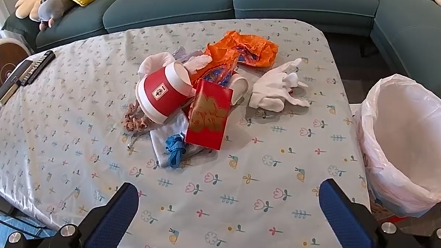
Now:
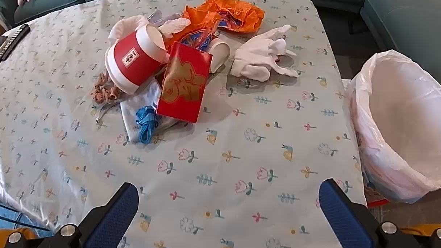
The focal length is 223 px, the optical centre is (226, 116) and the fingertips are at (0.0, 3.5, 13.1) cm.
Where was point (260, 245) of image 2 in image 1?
out of view
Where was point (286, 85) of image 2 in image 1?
[299, 114]
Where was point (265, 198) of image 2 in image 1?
[280, 214]
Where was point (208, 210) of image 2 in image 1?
[230, 225]
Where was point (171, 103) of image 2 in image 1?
[197, 132]
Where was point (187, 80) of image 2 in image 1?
[211, 112]
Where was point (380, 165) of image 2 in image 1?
[385, 182]
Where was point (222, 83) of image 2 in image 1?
[242, 114]
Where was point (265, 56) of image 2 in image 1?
[280, 89]
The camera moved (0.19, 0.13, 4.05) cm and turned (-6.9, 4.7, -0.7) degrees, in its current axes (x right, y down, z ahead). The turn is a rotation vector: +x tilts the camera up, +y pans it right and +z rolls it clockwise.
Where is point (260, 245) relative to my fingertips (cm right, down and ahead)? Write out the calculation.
Same point in image 1: out of view, so can't triangulate
Depth by eye ≈ 21.1 cm
Right of the camera ≈ 3.7 cm
Down from the camera ≈ 13.9 cm
From the fingertips = (right, down, depth) - fingertips = (3.7, 13.9, 21.1) - (0.0, 3.5, 13.1) = (3.7, 10.4, 8.0) cm
Between the fingers? no
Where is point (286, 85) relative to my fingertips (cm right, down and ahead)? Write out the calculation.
Same point in image 1: (299, 114)
Lens distortion: small
Corrected for the turn = (299, 114) rotated by (6.9, -4.7, 0.7) degrees = (280, 88)
Disparity in x = 280 - 286 = -6 px, too small to triangulate
Depth by eye ≈ 32.4 cm
Right of the camera ≈ 8.9 cm
Down from the camera ≈ -4.8 cm
From the fingertips = (right, down, depth) - fingertips = (8.9, -4.8, 32.4) - (0.0, 3.5, 13.1) = (8.9, -8.3, 19.3) cm
Between the fingers? no
